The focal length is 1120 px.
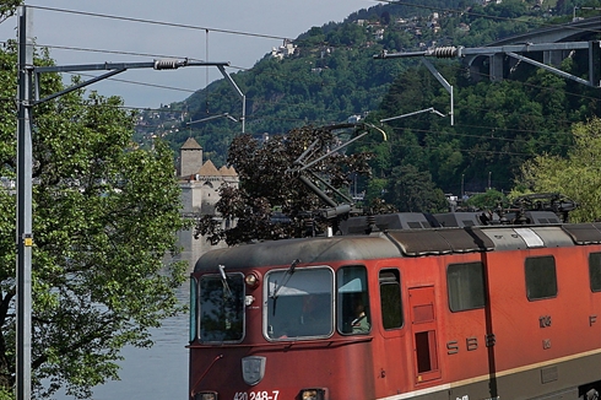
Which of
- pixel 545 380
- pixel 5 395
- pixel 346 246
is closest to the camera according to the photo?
pixel 346 246

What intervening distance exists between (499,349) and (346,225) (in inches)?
123

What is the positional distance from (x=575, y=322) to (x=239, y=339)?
701 centimetres

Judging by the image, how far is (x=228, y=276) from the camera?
1496cm

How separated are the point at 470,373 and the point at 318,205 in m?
14.3

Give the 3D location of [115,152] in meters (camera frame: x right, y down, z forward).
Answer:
(-3.81, -0.97, 23.39)

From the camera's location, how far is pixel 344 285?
46.9ft

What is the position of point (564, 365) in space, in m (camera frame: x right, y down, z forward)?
(4.43, 2.77, 18.68)

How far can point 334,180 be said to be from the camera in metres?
32.2

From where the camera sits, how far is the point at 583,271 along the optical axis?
19.3 m

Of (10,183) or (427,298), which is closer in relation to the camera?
(427,298)

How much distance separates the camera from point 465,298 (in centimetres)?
1611

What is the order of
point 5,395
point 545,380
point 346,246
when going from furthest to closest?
1. point 5,395
2. point 545,380
3. point 346,246

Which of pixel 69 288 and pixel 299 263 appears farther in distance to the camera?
pixel 69 288

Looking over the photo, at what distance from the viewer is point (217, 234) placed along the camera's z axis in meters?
30.4

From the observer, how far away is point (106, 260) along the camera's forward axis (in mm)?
22791

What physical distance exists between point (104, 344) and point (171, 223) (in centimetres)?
288

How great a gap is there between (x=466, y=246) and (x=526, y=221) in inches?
123

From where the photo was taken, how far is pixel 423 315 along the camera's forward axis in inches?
600

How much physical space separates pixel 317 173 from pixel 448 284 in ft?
46.9

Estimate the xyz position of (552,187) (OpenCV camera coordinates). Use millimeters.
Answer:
(10997, -555, 48821)

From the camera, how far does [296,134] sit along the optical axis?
31.8 metres
